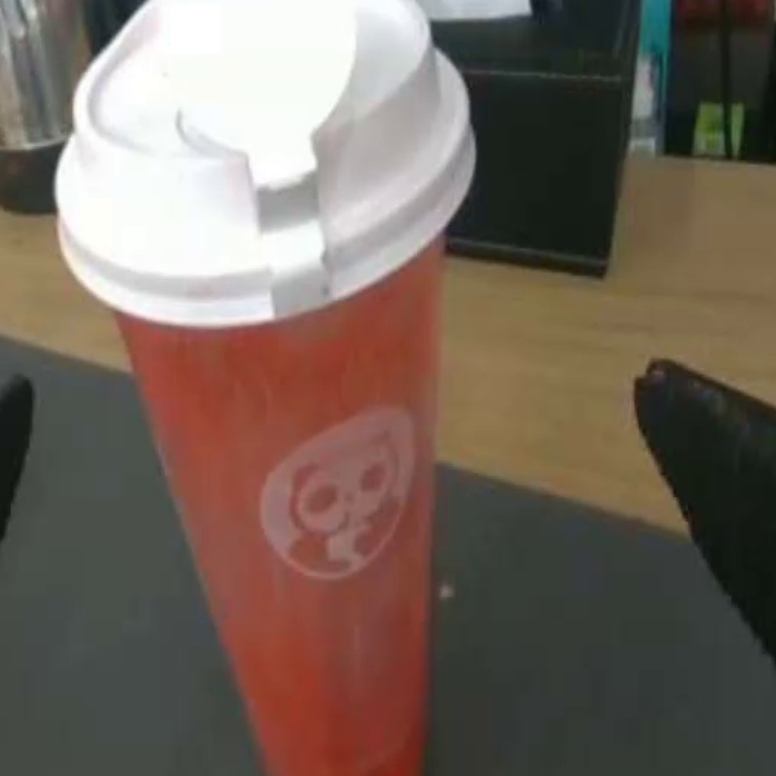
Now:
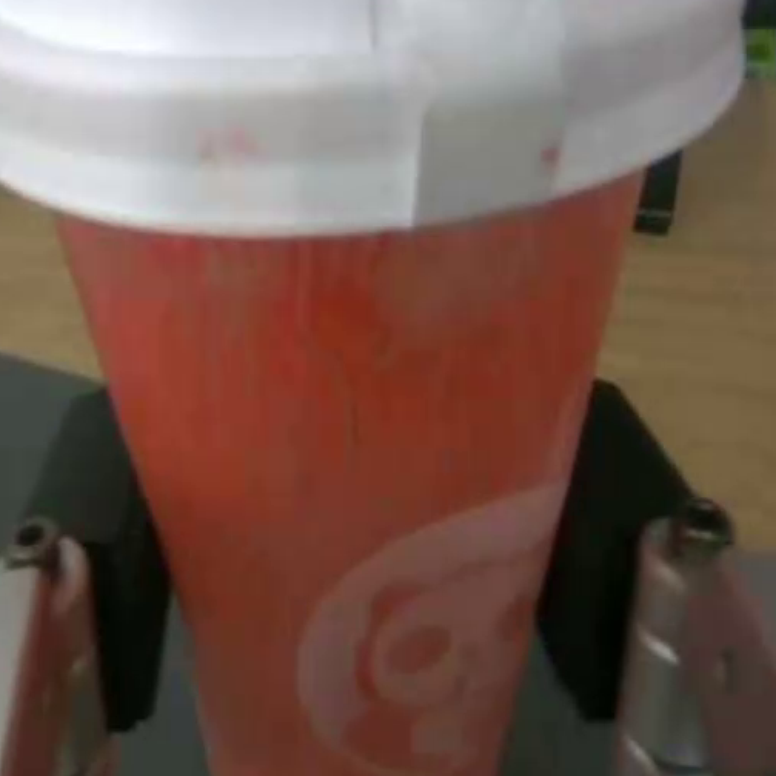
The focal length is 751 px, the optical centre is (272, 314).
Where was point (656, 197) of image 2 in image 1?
[594, 250]
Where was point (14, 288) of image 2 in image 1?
[68, 303]
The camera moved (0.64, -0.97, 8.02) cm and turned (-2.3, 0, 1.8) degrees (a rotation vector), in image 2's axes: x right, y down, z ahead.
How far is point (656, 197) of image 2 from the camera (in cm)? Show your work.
Same point in image 1: (594, 250)
Lens distortion: small, but non-square pixels can throw off triangulation
Depth by eye: about 32.8 cm
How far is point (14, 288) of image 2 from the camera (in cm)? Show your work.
Same point in image 1: (68, 303)
Lens distortion: small
With the camera's turn undone = (68, 303) rotated by (2.3, 0, -1.8) degrees = (67, 279)
Shift in x = 67 - 14 = 53 px
Pixels from centre = 67 - 272 = -205 px
Depth = (focal length * move right - pixels from centre * move ahead) / shift = (751 * 0.64 - (-205) * 8.02) / 53 = (480.64 - (-1644.1)) / 53 = 2124.74 / 53 = 40.1 cm
